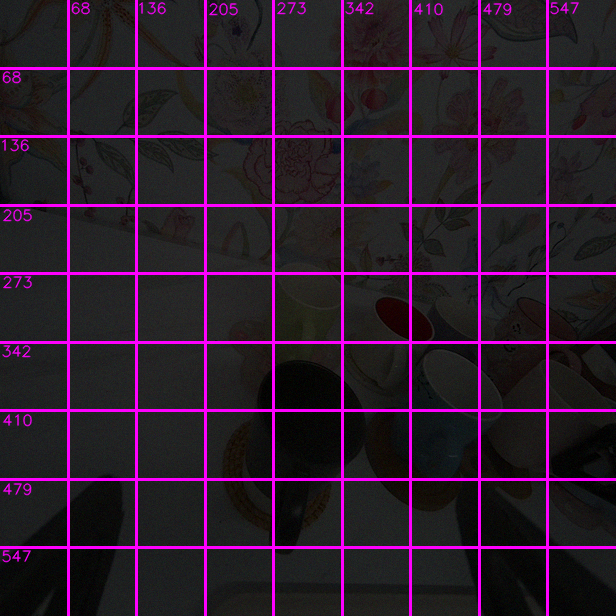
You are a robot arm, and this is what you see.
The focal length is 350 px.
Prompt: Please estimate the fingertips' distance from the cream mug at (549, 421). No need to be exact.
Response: Approx. 36 centimeters.

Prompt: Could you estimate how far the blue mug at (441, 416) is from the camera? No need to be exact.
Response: Approx. 32 centimeters.

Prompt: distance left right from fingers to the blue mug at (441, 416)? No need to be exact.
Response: 14 centimeters to the right.

